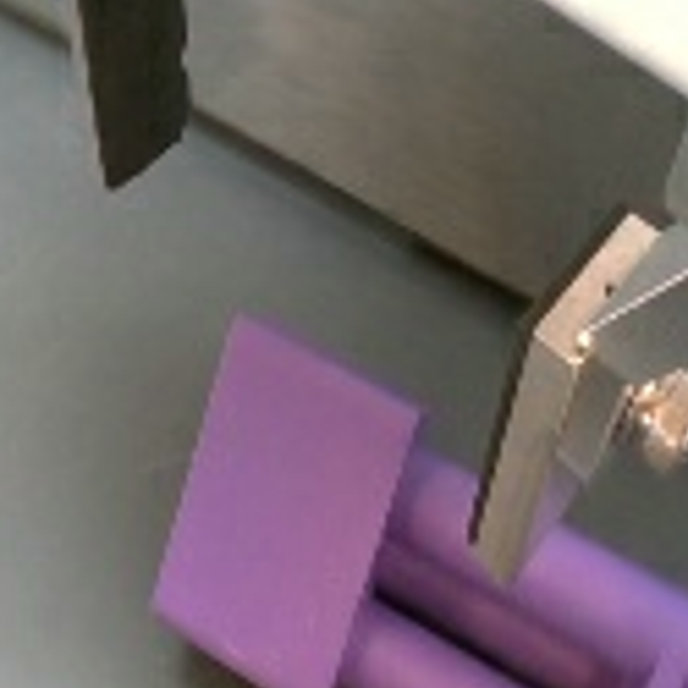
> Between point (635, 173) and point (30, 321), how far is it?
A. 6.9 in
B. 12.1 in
A
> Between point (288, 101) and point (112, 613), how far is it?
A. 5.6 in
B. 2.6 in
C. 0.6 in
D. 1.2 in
A
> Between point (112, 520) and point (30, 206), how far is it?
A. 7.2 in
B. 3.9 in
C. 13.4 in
B
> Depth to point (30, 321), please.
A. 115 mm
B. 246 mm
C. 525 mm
B
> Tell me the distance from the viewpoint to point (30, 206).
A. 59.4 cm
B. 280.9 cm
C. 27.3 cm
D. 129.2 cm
C
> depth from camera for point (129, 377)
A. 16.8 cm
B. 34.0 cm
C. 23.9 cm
C
